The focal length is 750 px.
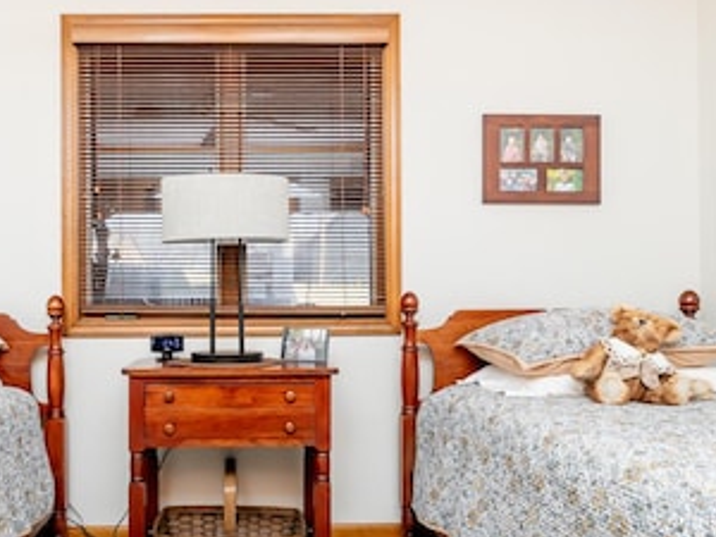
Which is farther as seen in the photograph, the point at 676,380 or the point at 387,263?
the point at 387,263

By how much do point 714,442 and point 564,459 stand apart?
0.93 ft

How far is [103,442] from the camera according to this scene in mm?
2694

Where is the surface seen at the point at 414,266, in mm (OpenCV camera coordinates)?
(198, -3, 2930)

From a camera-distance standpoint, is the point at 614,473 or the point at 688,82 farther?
the point at 688,82

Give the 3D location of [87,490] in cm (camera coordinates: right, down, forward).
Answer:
(-103, 84, 267)

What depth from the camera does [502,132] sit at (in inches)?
118

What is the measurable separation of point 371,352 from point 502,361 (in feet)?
1.71

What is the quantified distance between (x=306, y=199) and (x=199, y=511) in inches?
49.4

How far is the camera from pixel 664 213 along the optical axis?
313cm

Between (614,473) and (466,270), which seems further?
(466,270)

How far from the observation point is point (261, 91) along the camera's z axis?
2.90 meters

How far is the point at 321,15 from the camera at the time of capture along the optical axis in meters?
2.91

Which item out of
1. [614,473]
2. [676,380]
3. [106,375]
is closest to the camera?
[614,473]

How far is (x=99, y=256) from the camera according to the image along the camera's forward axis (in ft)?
9.08

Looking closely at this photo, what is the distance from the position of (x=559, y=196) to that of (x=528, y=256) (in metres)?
0.25

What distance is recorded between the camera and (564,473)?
1.65 meters

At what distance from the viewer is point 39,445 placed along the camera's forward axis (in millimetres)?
2392

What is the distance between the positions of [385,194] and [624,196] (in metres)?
0.92

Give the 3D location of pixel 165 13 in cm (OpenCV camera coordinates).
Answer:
(-74, -96, 281)

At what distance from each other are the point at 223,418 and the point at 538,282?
1370 millimetres

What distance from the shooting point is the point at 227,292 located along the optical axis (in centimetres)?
286

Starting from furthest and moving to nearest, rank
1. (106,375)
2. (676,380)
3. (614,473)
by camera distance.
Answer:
1. (106,375)
2. (676,380)
3. (614,473)
